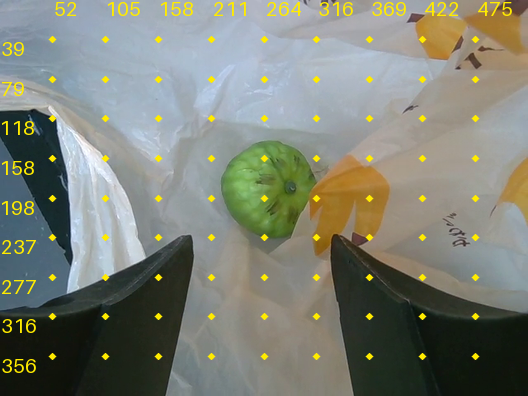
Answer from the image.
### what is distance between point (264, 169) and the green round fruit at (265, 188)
1.4 centimetres.

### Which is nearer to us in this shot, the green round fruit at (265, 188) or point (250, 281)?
The green round fruit at (265, 188).

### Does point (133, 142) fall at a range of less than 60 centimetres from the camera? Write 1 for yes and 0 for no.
1

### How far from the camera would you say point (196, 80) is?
31.3 centimetres.

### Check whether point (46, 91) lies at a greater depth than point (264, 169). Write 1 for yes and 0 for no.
1

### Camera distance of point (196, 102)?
31.2 centimetres.

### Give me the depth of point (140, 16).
33.1 centimetres.

